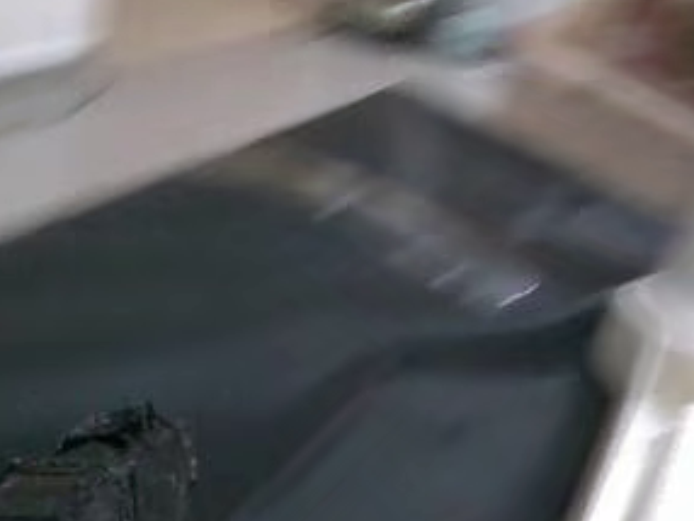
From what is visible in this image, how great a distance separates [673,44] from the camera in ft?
3.001

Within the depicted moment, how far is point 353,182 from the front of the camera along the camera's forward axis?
49.5 centimetres

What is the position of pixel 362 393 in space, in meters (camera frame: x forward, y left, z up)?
(0.346, -0.006, -0.047)

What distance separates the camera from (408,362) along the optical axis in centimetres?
37.3

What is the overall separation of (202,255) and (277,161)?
0.110 meters

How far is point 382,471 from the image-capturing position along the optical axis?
31.3 centimetres

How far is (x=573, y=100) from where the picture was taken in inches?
36.62

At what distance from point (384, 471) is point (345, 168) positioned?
8.93 inches

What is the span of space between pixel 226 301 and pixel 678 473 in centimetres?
17.1

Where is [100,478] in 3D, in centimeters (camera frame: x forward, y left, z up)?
(8.1, 2.0, -1.8)

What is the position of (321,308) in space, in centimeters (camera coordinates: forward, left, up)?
(38.5, 0.9, -1.9)

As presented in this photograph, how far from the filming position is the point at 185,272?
376 millimetres

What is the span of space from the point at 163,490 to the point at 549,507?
0.835 ft

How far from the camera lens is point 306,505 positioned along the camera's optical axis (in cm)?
28.9

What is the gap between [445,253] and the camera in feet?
1.517

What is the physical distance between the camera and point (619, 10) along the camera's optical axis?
930 millimetres

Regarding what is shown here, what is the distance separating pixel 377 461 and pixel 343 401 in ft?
0.095
